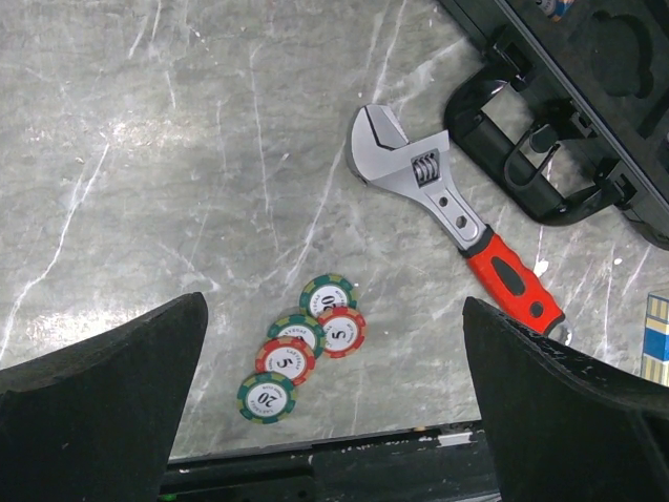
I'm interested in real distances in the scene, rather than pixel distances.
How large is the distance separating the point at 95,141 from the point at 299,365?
185 mm

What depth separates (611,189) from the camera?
0.304 m

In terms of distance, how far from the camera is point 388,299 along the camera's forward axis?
1.064 feet

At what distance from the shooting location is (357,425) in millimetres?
338

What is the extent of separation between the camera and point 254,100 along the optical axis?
27.4cm

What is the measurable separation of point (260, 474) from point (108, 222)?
200mm

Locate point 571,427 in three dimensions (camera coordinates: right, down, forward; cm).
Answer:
(4.1, 3.0, 7.6)

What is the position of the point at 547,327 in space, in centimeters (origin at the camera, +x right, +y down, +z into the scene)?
(16.8, 6.0, 34.9)

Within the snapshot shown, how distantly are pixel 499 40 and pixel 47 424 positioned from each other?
0.908 ft

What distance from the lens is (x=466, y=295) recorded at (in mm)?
341

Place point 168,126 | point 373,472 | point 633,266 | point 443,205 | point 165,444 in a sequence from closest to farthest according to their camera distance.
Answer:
point 165,444 → point 168,126 → point 443,205 → point 373,472 → point 633,266

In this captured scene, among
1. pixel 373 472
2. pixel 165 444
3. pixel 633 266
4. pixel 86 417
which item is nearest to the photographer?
pixel 86 417

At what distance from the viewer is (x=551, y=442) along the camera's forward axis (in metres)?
0.083

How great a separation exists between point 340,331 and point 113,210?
0.161 metres

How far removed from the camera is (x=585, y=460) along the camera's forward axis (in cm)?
7.1

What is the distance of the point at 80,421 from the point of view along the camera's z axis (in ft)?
0.269

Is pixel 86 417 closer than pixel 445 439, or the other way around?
pixel 86 417

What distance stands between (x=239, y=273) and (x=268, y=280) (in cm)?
1.9

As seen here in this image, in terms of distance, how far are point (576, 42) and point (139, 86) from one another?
0.261 m

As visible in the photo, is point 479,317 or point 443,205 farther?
point 443,205

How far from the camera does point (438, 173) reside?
30.3 cm

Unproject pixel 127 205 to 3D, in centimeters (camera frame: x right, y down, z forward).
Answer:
(-12.0, -2.7, 26.7)

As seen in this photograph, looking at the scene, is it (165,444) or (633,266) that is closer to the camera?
(165,444)
